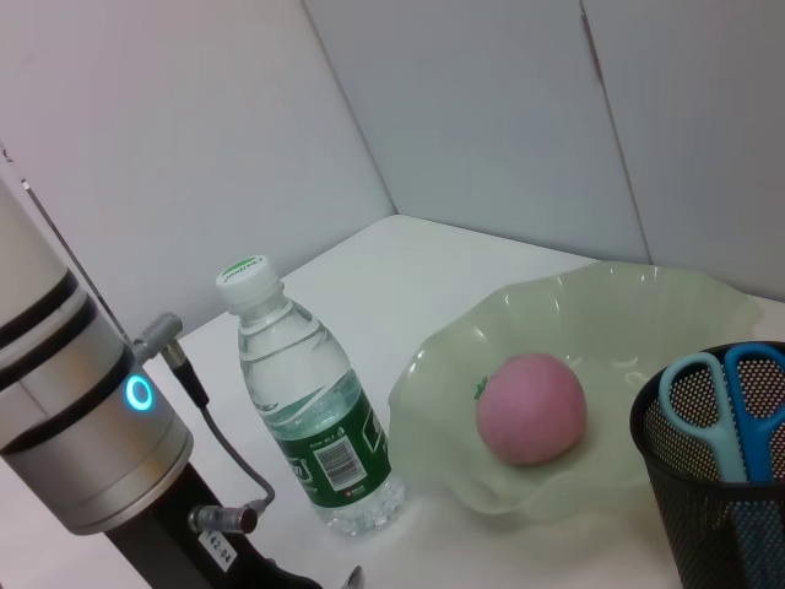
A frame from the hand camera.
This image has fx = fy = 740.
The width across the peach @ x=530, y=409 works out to 3 inches.
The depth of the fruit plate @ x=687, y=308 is 18 inches.
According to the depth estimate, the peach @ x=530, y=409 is 17 inches from the camera.
